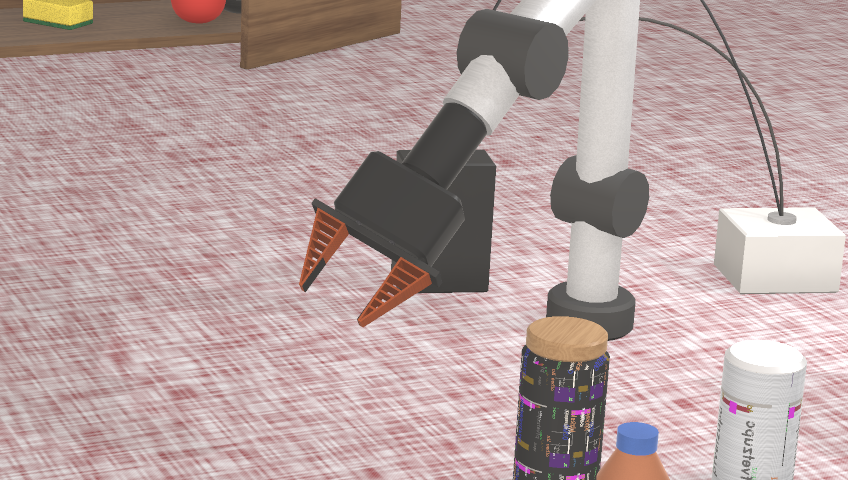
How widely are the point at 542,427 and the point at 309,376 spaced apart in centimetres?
33.1

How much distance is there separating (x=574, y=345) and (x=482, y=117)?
23.5 centimetres

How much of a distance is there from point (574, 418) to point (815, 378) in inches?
16.21

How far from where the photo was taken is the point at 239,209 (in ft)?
7.769

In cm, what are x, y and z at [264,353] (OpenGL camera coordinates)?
(-14.9, -10.6, -196.9)

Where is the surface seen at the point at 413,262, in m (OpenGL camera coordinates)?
(-0.009, -0.018, -1.726)

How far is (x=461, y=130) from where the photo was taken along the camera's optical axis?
1.759 metres

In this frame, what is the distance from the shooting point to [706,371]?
198.2cm

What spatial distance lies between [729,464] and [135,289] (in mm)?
684

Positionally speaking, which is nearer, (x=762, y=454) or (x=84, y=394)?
(x=762, y=454)

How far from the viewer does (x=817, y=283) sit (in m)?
2.197

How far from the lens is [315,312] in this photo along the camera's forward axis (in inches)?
81.73

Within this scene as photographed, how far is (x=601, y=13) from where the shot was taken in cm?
194.8

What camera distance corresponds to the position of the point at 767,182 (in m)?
2.570

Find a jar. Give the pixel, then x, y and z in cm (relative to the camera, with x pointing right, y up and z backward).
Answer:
(561, 400), at (10.7, -12.5, -164.6)

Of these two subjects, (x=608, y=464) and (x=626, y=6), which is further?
(x=626, y=6)

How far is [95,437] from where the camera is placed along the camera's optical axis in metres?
1.774

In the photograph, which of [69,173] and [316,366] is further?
[69,173]
